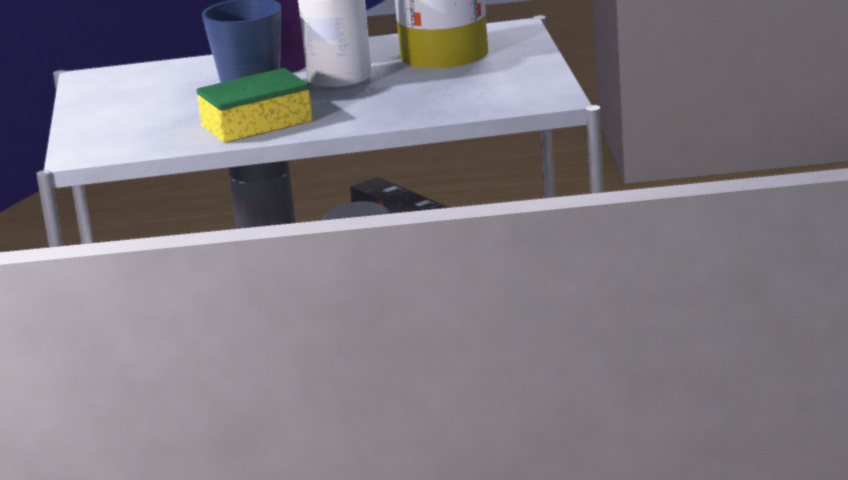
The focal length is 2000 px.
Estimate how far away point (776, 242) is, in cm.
133.5
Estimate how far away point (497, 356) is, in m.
1.355
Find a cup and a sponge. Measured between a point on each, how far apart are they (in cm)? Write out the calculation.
Cup: at (244, 37), depth ≈ 185.8 cm
Sponge: at (254, 105), depth ≈ 180.8 cm
Gap in the image plane ≈ 6.8 cm
Depth gap = 185.8 - 180.8 = 5.0 cm
Distance = √(gap in the image plane² + depth gap²) = √(6.8² + 5.0²) = 8.4 cm
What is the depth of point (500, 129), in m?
1.813
